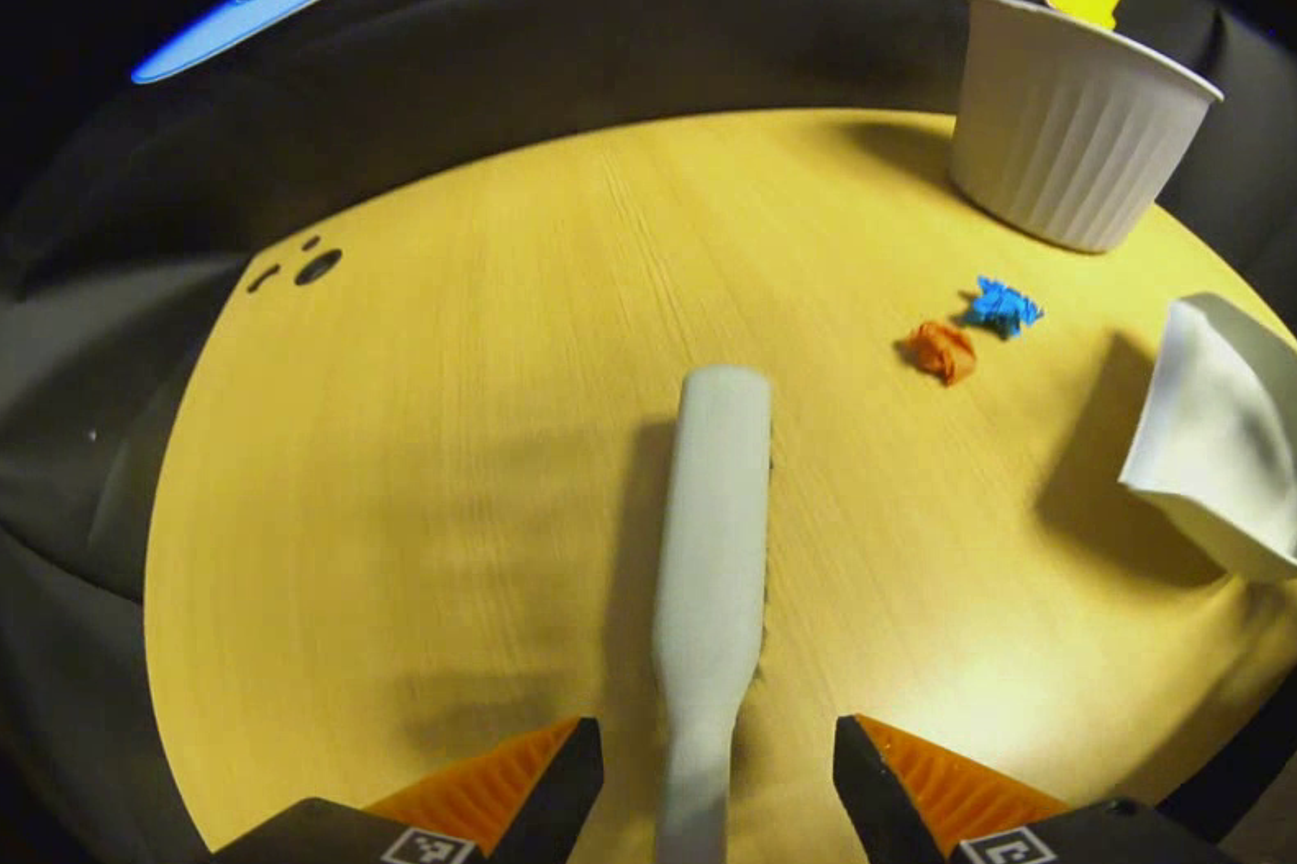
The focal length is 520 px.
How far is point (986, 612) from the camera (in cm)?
18.3
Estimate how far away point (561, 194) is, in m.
0.304
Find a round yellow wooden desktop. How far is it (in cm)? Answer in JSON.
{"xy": [430, 466], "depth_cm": 21.7}
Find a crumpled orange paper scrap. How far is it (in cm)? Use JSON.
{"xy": [943, 350], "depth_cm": 21.8}
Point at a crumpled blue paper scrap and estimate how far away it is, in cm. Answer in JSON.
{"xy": [1004, 307], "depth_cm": 22.9}
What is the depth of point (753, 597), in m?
0.140
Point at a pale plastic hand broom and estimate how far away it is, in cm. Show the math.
Position in the image: (709, 581)
Edges: (658, 682), (749, 686)
Apparent span = √((749 - 658)² + (686 - 682)²) = 91 px
True span ≈ 2.4 cm
Depth = focal length × true span / apparent span = 520 × 2.4 / 91 = 13.7 cm
